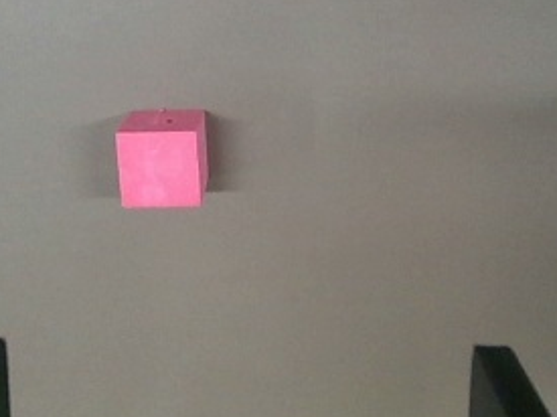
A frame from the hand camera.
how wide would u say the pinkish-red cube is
6.5 centimeters
